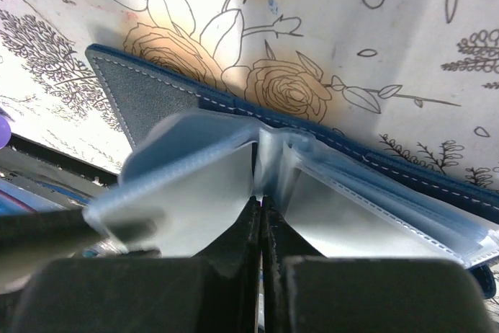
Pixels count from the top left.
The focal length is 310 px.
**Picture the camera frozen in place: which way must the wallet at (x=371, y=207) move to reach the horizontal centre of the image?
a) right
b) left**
b

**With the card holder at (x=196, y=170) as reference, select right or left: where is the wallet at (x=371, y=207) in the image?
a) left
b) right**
b

